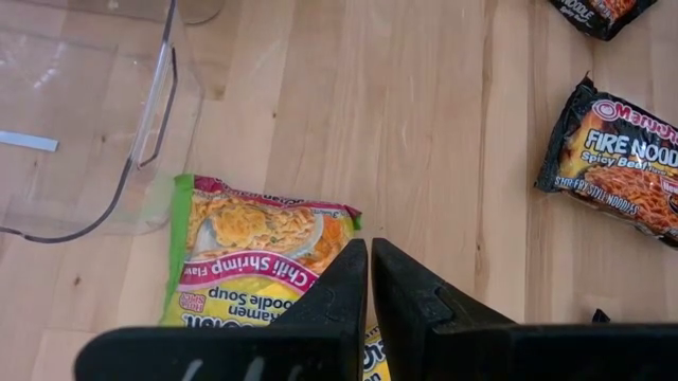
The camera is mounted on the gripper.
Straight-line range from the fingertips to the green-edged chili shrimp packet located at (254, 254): 15 centimeters.
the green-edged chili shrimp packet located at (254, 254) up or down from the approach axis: Down.
